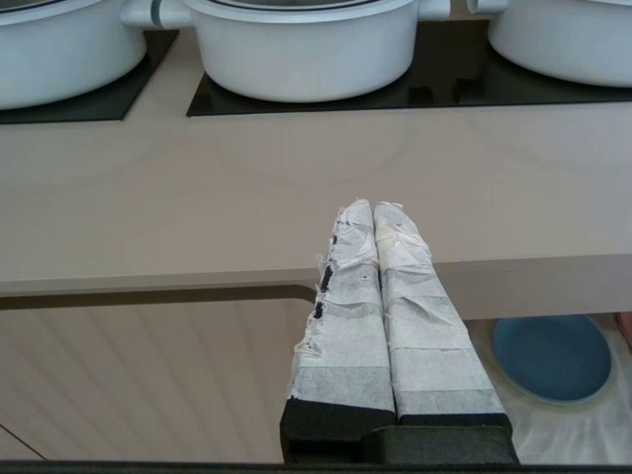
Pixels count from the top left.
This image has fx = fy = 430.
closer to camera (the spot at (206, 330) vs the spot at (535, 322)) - the spot at (206, 330)
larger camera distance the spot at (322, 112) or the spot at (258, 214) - the spot at (322, 112)
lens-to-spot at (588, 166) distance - 448 mm
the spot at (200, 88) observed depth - 615 mm
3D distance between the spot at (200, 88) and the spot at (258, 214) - 297 mm
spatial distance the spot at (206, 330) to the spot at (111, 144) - 266 mm
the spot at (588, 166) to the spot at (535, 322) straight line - 424 mm
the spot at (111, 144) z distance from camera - 520 mm
